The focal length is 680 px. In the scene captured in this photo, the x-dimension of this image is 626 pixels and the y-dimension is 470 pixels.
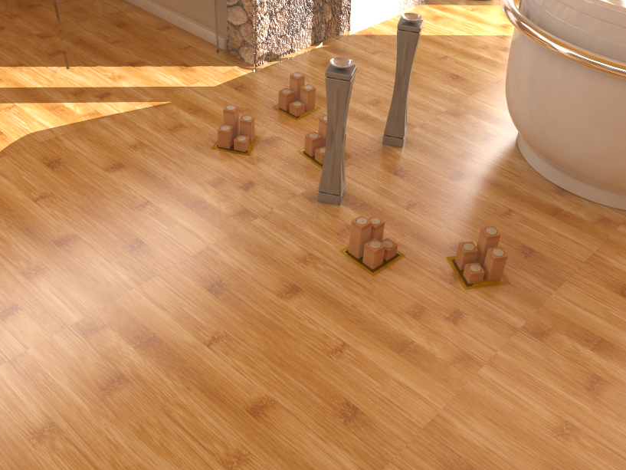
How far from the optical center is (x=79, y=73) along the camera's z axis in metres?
2.83

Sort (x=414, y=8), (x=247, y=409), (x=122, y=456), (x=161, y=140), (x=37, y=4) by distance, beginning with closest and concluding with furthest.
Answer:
(x=122, y=456) < (x=247, y=409) < (x=161, y=140) < (x=37, y=4) < (x=414, y=8)

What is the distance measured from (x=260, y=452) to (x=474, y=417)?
1.66ft

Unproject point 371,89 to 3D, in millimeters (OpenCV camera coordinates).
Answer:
(245, -612, 2849)

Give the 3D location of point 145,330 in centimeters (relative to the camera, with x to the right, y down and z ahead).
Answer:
(-43, 25, 175)

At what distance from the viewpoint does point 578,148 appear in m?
2.09

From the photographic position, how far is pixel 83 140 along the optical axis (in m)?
2.43

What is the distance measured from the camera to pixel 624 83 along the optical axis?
1.88 metres

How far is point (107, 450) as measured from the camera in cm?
148

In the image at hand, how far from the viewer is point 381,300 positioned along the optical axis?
1.88 metres

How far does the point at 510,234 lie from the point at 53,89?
6.04 ft

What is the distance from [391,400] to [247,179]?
0.98 metres

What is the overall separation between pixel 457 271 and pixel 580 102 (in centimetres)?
62

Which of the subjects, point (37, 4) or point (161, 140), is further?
point (37, 4)

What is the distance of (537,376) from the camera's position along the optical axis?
1.69 m

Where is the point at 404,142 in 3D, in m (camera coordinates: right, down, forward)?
(0.34, -0.34, 2.52)

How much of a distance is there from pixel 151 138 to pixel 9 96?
64cm

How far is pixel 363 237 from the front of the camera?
196 centimetres

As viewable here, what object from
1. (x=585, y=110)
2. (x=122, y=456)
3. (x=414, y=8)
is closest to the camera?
(x=122, y=456)

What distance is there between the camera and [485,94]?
2.86m

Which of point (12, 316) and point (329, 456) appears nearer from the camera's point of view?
point (329, 456)

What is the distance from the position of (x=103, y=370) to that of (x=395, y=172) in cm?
120

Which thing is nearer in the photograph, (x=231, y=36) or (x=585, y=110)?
(x=585, y=110)
